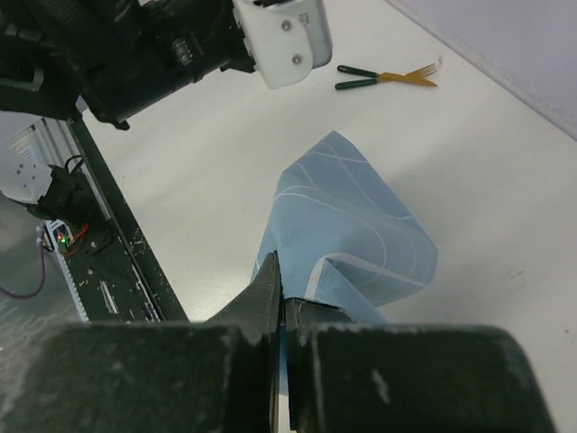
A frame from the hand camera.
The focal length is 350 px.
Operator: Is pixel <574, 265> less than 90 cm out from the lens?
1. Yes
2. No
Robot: 1. Yes
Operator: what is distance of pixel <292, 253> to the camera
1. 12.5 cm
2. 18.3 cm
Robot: 1. 12.5 cm
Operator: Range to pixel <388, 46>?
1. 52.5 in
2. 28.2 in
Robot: 2. 28.2 in
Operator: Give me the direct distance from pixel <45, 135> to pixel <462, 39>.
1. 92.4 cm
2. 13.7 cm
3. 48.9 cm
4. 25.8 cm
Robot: 1. 92.4 cm
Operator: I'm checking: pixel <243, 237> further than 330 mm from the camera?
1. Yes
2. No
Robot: 1. Yes
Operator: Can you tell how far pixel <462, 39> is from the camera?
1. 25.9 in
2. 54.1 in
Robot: 1. 25.9 in
